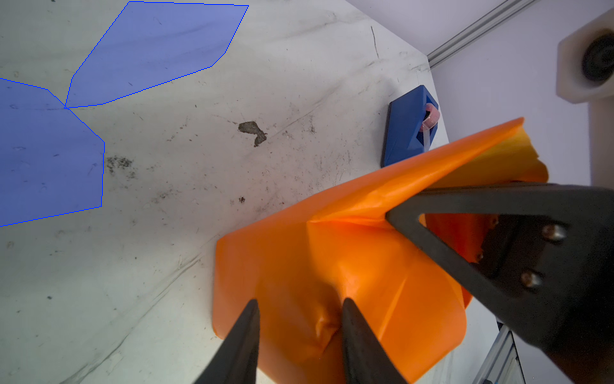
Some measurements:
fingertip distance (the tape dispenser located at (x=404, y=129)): 35.5 centimeters
